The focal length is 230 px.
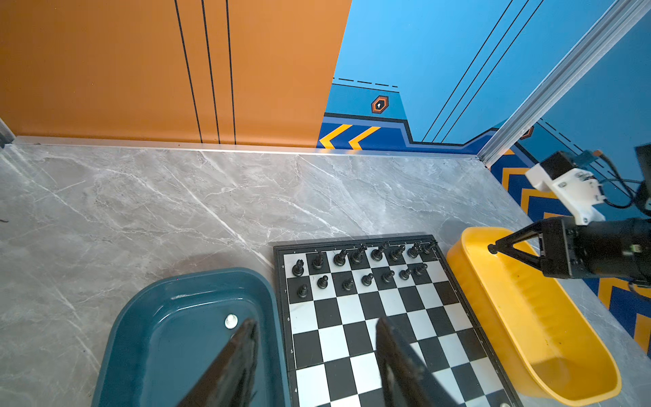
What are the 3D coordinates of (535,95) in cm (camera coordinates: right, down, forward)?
(59.8, -26.6, 62.3)

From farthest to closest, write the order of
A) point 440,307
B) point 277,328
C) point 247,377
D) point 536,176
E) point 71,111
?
point 71,111 → point 440,307 → point 536,176 → point 277,328 → point 247,377

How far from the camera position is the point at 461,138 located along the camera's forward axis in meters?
0.707

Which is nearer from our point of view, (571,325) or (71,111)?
(571,325)

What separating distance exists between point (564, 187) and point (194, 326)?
0.501 meters

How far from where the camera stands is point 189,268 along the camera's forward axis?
34.0cm

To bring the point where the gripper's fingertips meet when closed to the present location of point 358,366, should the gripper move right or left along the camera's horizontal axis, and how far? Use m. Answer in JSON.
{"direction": "right", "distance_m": 0.054}

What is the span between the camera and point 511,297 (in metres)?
0.432

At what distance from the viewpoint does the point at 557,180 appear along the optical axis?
289mm

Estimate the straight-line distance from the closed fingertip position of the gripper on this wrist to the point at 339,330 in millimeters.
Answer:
252

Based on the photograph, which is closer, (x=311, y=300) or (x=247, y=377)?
(x=247, y=377)

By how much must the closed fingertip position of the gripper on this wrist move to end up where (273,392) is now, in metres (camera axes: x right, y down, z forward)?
(-0.050, 0.158, 0.169)

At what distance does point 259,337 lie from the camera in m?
0.303

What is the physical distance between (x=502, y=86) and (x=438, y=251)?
0.472m

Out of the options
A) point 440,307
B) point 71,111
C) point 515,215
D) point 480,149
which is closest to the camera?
point 440,307

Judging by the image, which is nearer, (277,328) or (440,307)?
(277,328)

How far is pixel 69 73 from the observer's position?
38.0 cm

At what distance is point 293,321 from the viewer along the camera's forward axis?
0.309m

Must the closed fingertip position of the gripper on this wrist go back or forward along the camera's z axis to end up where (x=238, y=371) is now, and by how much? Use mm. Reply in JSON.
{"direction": "back", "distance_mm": 27}

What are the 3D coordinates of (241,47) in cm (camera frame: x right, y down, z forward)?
(-13.4, -25.3, 40.6)

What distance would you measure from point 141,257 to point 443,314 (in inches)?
18.47

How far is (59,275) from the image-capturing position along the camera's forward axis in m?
0.300

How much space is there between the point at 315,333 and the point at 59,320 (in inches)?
12.22

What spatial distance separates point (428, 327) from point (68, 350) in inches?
18.06

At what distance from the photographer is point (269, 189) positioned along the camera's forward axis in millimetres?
463

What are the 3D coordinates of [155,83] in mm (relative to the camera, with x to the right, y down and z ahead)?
(-298, -200, 419)
